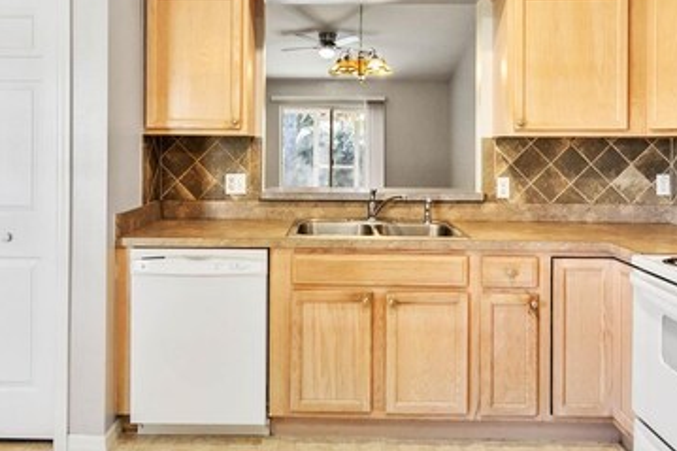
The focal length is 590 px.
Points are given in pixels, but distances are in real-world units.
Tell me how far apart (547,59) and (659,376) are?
146 centimetres

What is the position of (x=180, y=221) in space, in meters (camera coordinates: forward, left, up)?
(3.08, 0.82, 0.03)

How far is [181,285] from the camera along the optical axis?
101 inches

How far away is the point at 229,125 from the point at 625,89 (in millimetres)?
1877

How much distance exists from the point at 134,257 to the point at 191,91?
0.83 metres

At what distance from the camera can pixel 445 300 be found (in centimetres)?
259

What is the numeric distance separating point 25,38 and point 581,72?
97.6 inches

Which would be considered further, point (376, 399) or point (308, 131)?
point (308, 131)

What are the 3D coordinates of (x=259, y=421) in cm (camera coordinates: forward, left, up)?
(264, 34, -83)

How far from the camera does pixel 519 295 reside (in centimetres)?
259

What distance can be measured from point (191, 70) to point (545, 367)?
6.81 ft

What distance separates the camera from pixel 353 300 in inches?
102

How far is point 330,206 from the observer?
3.19 metres

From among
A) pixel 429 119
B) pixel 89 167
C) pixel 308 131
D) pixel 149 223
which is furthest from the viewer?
pixel 308 131

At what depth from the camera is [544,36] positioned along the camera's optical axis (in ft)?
9.04

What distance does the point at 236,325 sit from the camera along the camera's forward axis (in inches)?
102

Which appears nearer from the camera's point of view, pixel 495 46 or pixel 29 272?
pixel 29 272

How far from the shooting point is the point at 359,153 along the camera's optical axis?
5.53 meters

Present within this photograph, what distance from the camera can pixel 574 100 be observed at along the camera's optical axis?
2788 millimetres

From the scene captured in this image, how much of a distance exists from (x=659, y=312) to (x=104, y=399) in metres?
2.13

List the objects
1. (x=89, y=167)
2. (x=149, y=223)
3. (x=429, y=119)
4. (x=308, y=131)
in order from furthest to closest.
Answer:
(x=308, y=131), (x=429, y=119), (x=149, y=223), (x=89, y=167)

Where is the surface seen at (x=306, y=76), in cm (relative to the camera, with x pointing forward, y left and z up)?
(538, 30, 139)

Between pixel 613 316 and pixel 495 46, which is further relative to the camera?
pixel 495 46
